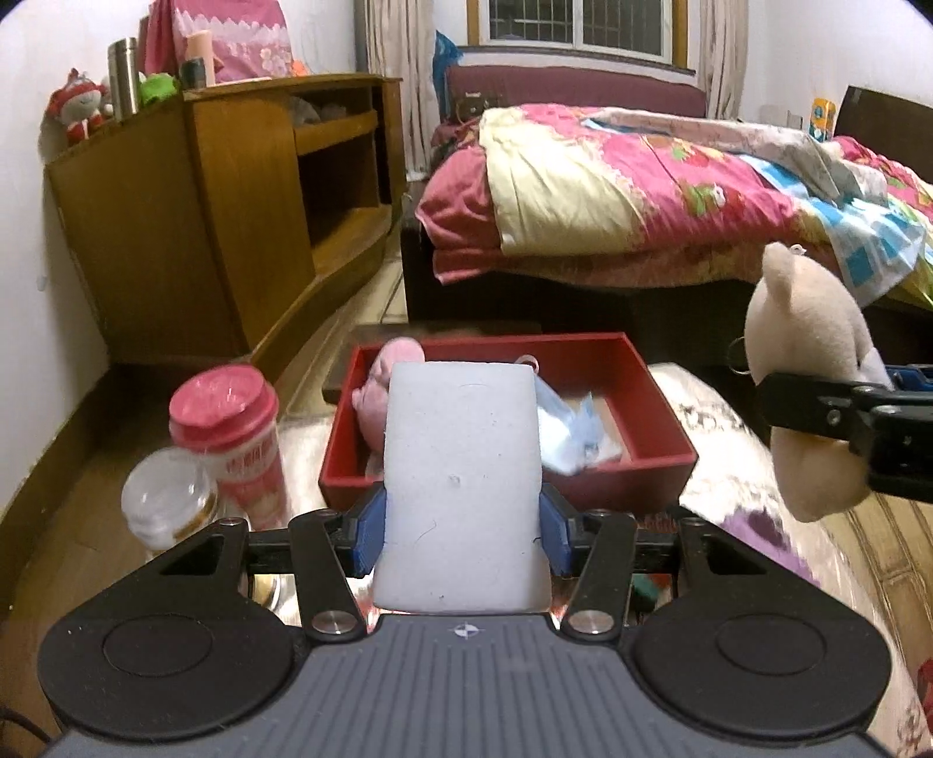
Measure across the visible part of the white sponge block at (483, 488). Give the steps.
Actual size ≈ 5.3 cm
Edges: (385, 488), (540, 488)
Apparent size = 540 − 385 = 155 px
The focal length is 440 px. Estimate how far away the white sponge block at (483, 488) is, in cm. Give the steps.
Depth = focal length × actual size ÷ apparent size = 440 × 5.3 ÷ 155 = 15.0 cm
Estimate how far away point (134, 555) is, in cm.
54.8
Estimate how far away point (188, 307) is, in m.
0.700
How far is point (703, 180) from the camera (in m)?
0.487
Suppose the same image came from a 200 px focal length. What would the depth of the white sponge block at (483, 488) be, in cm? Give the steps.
Depth = focal length × actual size ÷ apparent size = 200 × 5.3 ÷ 155 = 6.8 cm
